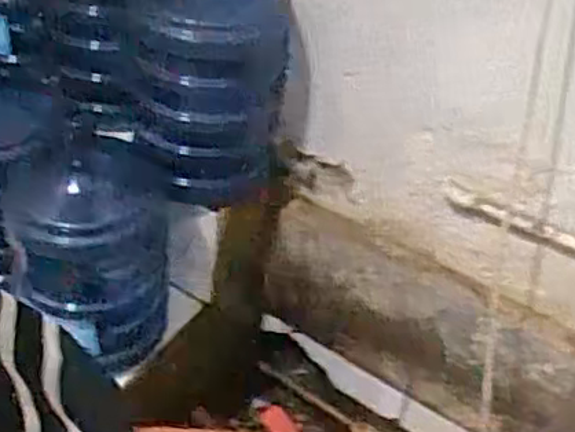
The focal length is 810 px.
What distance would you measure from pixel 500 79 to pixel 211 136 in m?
0.475

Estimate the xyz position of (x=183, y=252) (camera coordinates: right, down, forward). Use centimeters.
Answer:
(-19.9, 6.9, 154.2)

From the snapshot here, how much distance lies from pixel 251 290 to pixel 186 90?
22.63 inches

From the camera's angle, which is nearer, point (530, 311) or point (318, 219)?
point (530, 311)

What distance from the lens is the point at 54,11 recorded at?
1.502 meters

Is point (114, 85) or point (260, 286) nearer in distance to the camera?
point (114, 85)

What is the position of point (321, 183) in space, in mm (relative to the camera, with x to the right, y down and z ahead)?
(63, -62, 1533)

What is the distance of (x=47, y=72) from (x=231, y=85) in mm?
401

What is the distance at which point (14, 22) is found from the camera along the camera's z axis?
5.116ft

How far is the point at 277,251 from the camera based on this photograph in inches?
64.45

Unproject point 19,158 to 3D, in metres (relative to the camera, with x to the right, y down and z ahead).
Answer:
(-0.458, -0.097, 1.354)

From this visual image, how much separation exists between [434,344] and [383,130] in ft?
1.422

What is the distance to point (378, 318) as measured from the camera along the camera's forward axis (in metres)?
1.604

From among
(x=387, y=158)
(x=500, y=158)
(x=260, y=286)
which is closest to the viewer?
(x=500, y=158)

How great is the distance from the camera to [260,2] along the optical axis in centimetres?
140.1

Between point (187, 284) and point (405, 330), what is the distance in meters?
0.433

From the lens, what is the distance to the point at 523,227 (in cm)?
133.1

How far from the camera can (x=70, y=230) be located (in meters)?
1.240

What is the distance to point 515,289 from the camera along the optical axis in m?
1.405

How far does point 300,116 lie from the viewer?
1.504m

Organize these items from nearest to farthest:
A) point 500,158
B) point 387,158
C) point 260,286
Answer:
1. point 500,158
2. point 387,158
3. point 260,286

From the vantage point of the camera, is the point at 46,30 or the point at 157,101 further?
the point at 46,30

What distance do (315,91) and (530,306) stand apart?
0.526m
